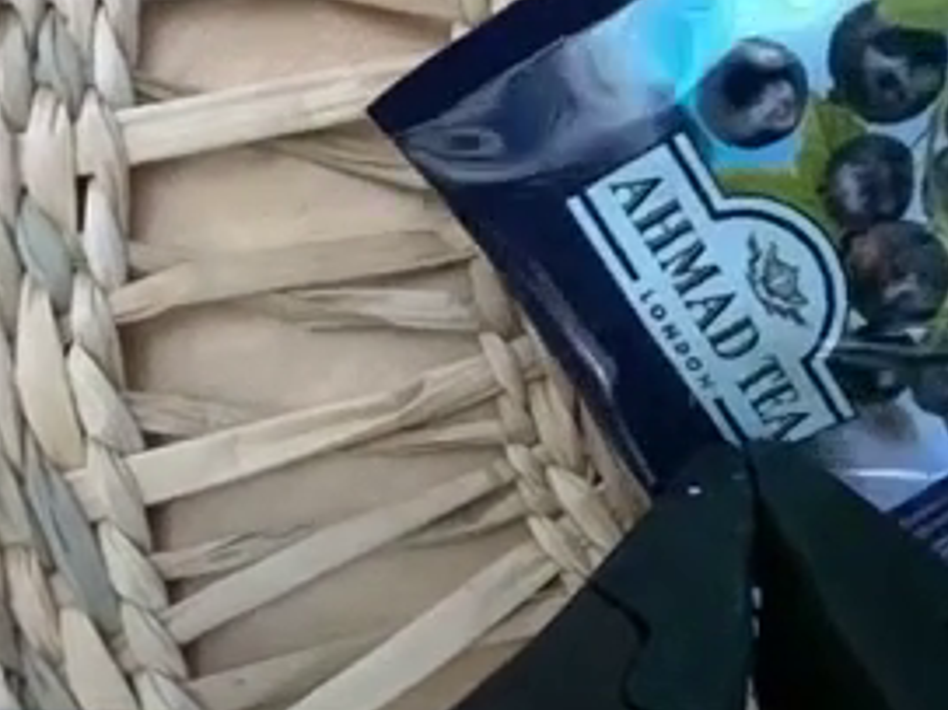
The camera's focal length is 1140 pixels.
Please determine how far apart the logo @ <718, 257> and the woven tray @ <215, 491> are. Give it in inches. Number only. 2.1
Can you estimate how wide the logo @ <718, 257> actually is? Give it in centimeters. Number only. 1.7
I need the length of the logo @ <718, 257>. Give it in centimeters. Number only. 3.0
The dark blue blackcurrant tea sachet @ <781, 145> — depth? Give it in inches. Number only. 3.8
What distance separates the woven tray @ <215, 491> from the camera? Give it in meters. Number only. 0.109
